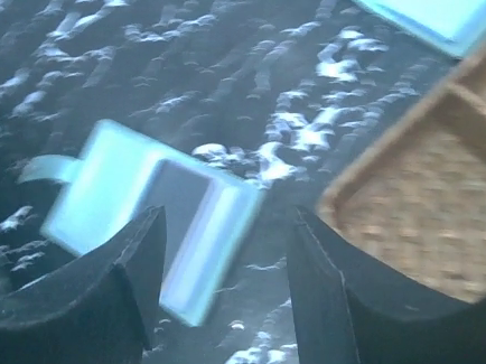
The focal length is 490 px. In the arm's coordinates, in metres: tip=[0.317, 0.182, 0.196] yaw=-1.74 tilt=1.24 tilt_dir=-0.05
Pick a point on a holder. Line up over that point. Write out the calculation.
Holder: pixel (103, 187)
Going straight down, the gripper lands at: (323, 273)
Offset right in the image ~ -0.165 m
Offset up in the image ~ 0.072 m
Image right, in the arm's axes = (cos(yaw), sin(yaw)) = (cos(-1.74), sin(-1.74)) = (-0.168, -0.986)
Image up, in the arm's axes = (-sin(yaw), cos(yaw)) = (0.986, -0.168)
Move = offset right * image right + offset up * image up = -0.165 * (-0.168, -0.986) + 0.072 * (0.986, -0.168) = (0.099, 0.151) m
New position = tip + move = (0.317, 0.182) + (0.099, 0.151) = (0.416, 0.333) m
Distance to move = sqrt(0.099**2 + 0.151**2) = 0.181 m
Lined up to begin with (within 0.02 m)? 0.181 >= 0.02, so no
